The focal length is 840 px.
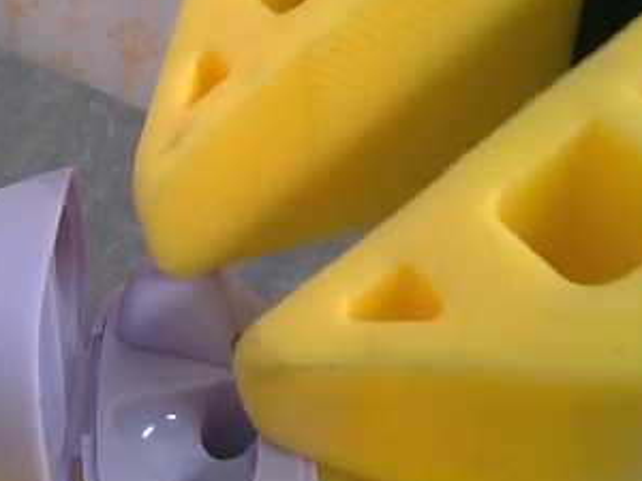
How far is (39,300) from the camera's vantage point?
68 millimetres

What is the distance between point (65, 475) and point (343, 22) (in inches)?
1.87

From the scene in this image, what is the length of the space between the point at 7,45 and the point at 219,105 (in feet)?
2.762

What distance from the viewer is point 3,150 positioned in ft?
2.044

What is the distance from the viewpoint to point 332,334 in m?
0.063

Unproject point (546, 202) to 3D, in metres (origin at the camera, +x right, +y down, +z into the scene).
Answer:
(0.017, -0.003, 0.067)

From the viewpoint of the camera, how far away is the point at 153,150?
7.7 centimetres

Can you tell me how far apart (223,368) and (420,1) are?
40mm

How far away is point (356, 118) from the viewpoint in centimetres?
8.7

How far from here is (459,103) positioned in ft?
0.316

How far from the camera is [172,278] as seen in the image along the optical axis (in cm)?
8.6

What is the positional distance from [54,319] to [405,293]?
0.031 metres

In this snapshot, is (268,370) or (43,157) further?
(43,157)

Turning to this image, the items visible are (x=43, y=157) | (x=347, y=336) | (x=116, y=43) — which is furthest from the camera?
(x=116, y=43)

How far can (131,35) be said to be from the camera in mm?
785

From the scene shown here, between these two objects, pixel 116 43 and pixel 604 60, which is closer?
pixel 604 60

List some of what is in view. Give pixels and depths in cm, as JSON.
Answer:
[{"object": "socket", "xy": [204, 447], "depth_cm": 8.0}]

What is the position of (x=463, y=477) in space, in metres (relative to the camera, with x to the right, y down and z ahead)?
(0.011, 0.019, 0.071)
